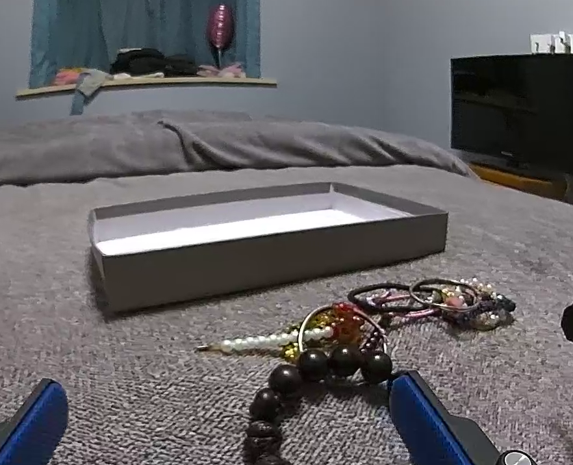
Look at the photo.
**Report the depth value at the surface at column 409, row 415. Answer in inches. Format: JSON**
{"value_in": 3.8}

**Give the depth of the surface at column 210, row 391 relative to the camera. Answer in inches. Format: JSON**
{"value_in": 6.1}

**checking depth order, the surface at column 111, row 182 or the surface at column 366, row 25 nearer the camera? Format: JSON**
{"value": "surface at column 111, row 182"}

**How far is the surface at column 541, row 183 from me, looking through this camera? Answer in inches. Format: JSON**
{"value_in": 50.5}

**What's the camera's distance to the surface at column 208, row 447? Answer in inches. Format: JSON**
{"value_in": 5.1}

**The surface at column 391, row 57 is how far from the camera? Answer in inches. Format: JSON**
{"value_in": 94.5}

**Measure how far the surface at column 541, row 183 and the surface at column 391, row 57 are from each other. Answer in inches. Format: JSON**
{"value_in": 58.4}

